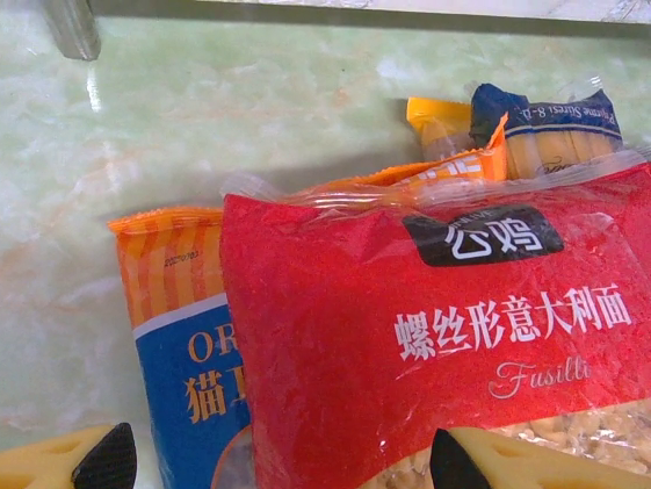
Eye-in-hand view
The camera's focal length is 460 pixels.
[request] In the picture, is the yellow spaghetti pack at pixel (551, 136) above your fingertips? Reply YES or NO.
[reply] YES.
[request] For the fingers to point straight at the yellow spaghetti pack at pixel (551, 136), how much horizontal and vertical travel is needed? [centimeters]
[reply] Right: 12.3cm / up: 2.7cm.
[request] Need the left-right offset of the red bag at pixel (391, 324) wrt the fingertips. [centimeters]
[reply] Right: 2.9cm.
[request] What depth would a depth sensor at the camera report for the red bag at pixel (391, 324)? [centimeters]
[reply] 12.7cm.
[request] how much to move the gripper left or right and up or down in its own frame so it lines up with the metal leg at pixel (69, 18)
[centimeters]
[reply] Left: 10.9cm / up: 7.6cm.
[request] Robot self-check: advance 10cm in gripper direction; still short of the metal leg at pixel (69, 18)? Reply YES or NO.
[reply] YES.
